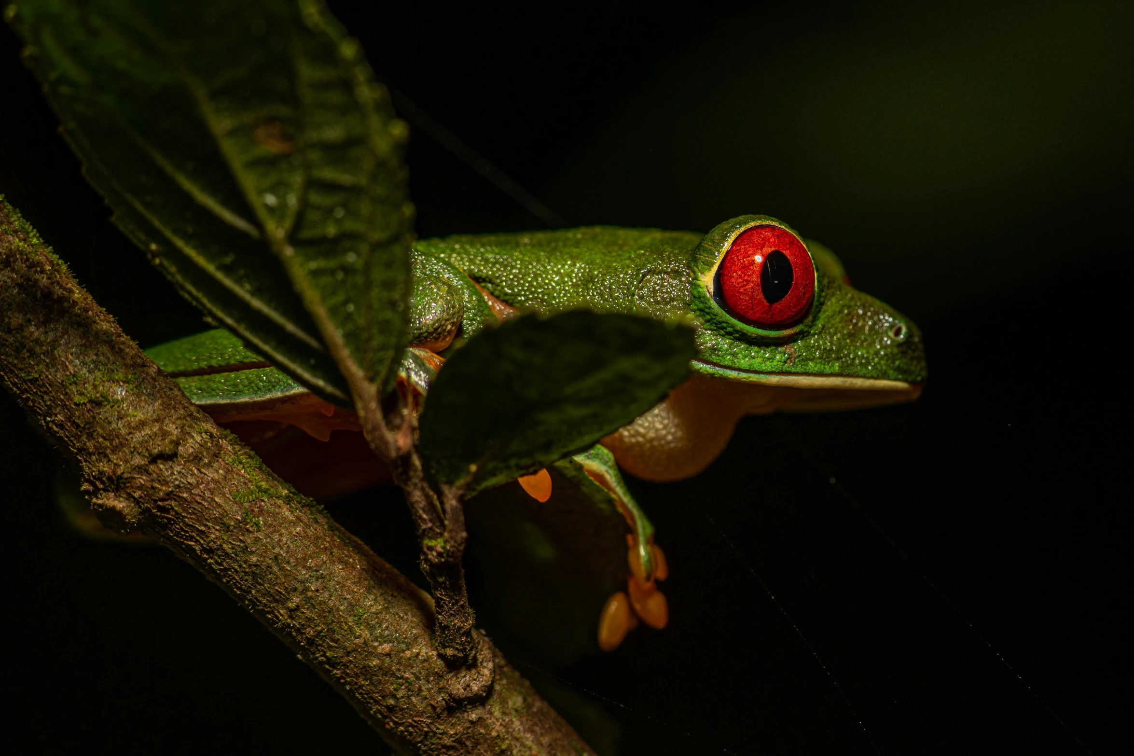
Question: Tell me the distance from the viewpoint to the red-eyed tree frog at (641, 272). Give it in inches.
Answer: Close to 2.8 in.

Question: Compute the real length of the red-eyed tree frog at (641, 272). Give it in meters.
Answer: 0.052 m end to end.

